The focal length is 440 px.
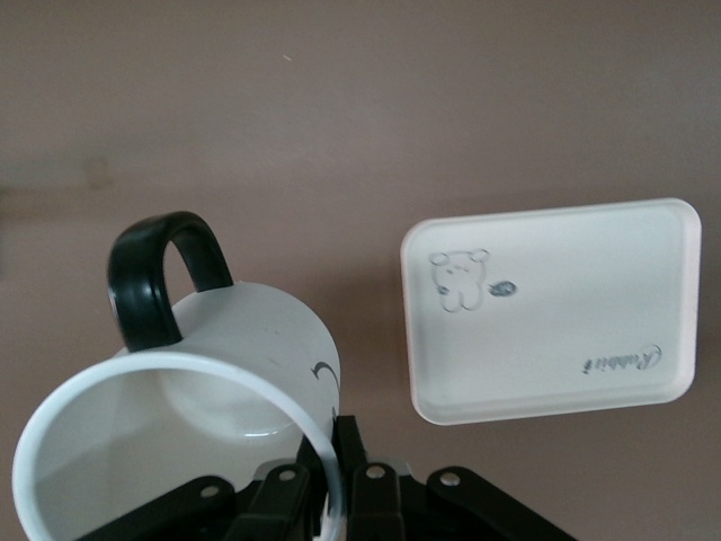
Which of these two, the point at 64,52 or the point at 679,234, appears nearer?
the point at 64,52

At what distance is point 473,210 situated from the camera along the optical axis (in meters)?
0.439

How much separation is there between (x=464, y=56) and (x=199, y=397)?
0.383 metres

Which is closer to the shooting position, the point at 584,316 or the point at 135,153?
the point at 135,153

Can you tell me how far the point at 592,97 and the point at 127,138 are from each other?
45.3 centimetres

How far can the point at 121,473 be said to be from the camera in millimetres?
155

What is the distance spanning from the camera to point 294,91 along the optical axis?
0.415 meters

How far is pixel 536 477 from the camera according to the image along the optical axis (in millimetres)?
490

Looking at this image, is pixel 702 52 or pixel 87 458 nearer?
pixel 87 458

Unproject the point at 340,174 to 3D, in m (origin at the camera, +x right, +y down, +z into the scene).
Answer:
(-0.023, -0.099, 0.429)

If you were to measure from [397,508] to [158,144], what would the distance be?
16.60 inches

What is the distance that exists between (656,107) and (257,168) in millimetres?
398

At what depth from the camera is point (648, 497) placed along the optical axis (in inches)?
19.67

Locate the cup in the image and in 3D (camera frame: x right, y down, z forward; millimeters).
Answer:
(181, 428), at (-79, 66, 187)

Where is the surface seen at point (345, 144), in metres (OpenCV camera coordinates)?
(-0.018, -0.127, 0.425)

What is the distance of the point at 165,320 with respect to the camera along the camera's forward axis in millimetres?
116

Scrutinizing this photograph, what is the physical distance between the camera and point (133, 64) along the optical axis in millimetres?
407

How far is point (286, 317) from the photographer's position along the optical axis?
161mm
